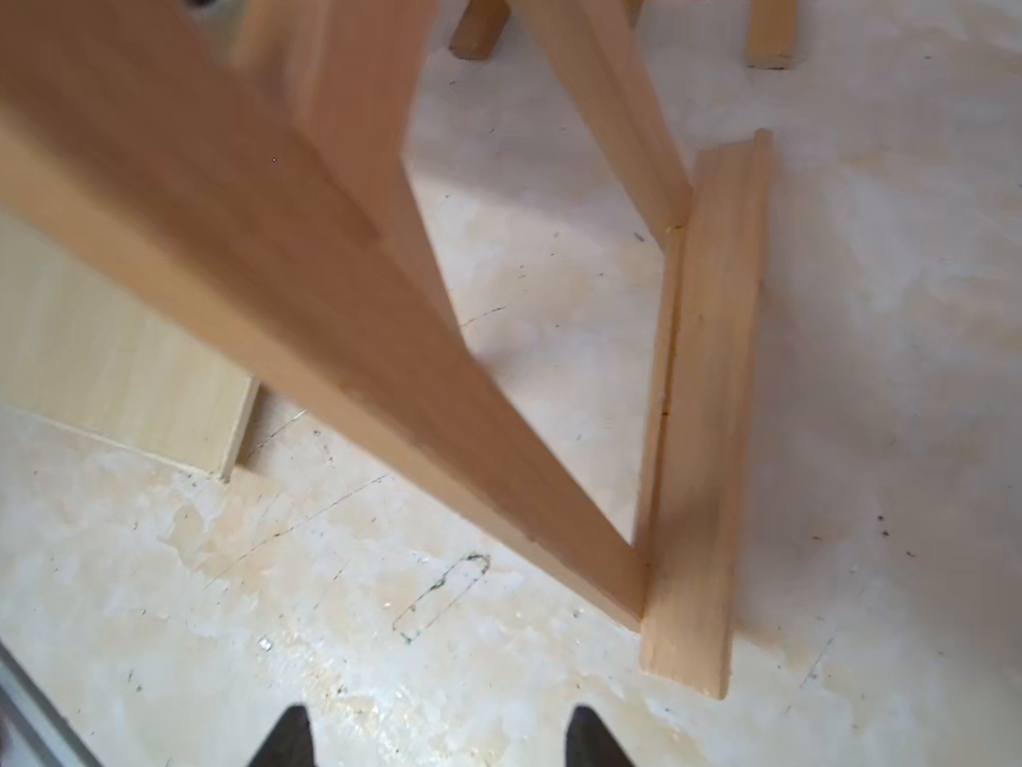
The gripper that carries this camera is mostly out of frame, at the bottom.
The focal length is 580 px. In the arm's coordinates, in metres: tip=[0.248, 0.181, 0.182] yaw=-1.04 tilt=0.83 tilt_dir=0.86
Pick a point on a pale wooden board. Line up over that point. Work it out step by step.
Pale wooden board: pixel (49, 342)
Where the gripper would land: (565, 667)
Gap right in the image ≈ -0.327 m
Gap up in the image ≈ 0.180 m
Image right, in the arm's axes = (cos(yaw), sin(yaw)) = (cos(-1.04), sin(-1.04)) = (0.506, -0.862)
Image up, in the arm's axes = (-sin(yaw), cos(yaw)) = (0.862, 0.506)
Move = gap right * image right + gap up * image up = -0.327 * (0.506, -0.862) + 0.180 * (0.862, 0.506) = (-0.010, 0.373) m
New position = tip + move = (0.248, 0.181) + (-0.010, 0.373) = (0.238, 0.554) m
Distance to move = sqrt((-0.010)^2 + 0.373^2) = 0.373 m
Lined up before moving (within 0.02 m)? 0.373 >= 0.02, so no
